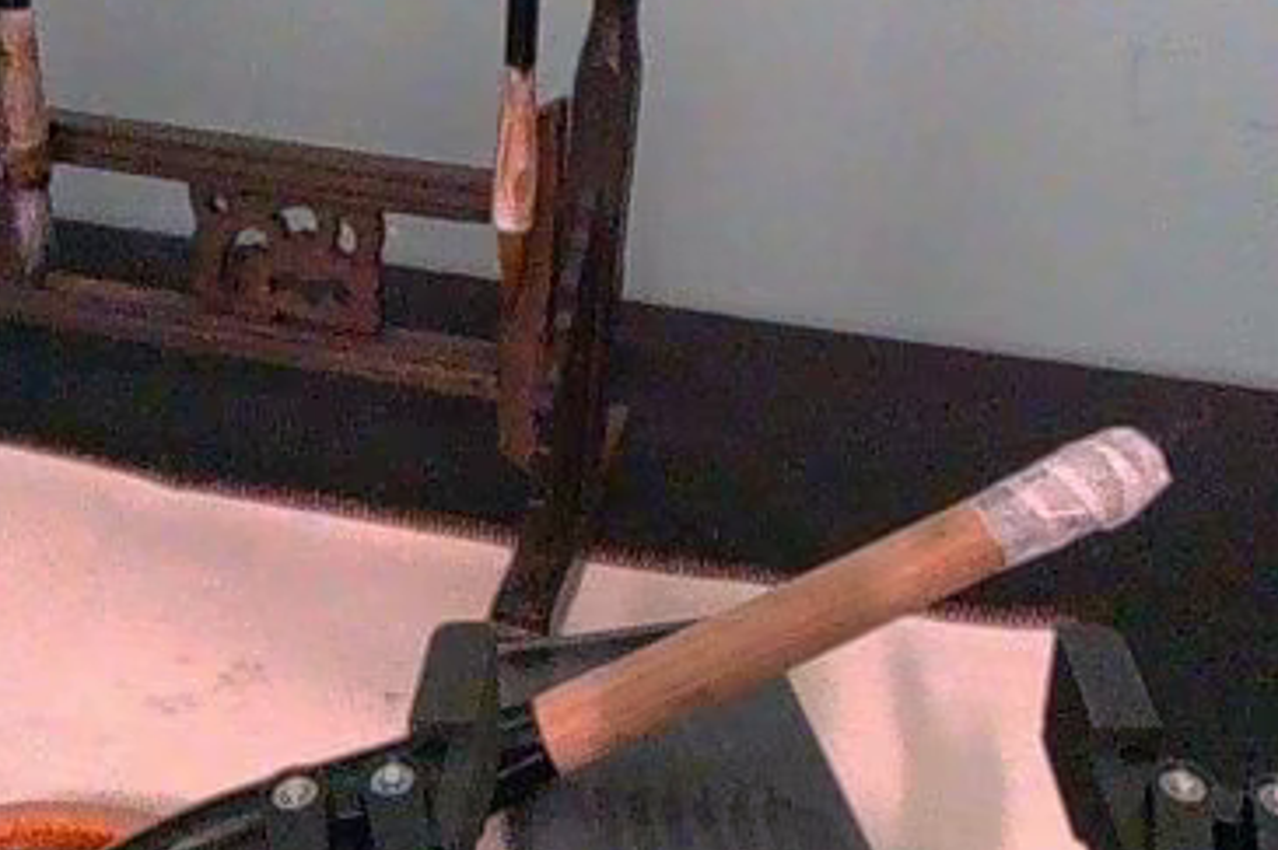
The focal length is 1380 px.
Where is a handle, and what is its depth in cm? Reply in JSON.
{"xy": [1083, 491], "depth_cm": 23.4}
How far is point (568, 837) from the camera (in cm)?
22.2
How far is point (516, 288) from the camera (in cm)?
31.8
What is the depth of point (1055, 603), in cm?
36.8
